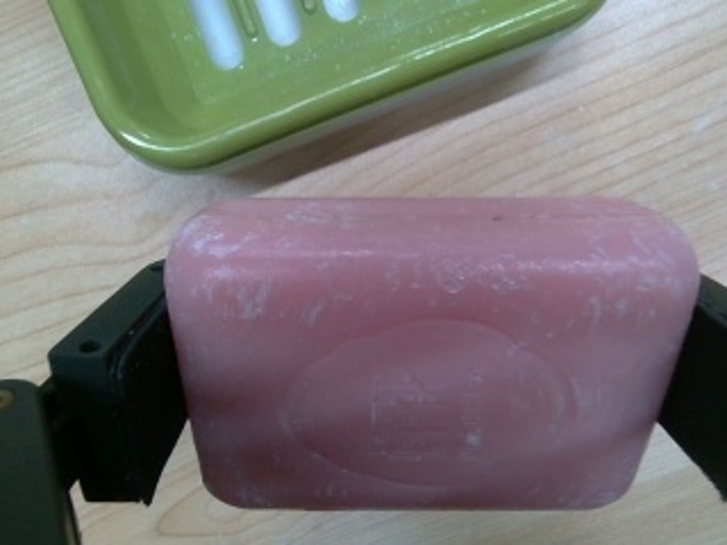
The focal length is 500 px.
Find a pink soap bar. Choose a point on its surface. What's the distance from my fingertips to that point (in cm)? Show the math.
Where the fingertips would meet: at (405, 281), depth: about 11.2 cm
Pink soap bar: at (430, 341), depth: about 7.1 cm
Forward = object depth - fingertip depth = 7.1 - 11.2 = -4.1 cm
Right of the fingertips: about 0.0 cm
Down from the fingertips: about 0.8 cm
Straight-line distance = sqrt(forward^2 + right^2 + down^2) = sqrt((-4.1)^2 + 0.0^2 + 0.8^2) = 4.2 cm
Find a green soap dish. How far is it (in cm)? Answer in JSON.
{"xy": [221, 78], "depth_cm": 13.6}
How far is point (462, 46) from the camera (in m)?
0.110
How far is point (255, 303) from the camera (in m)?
0.069
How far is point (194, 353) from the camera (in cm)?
7.4
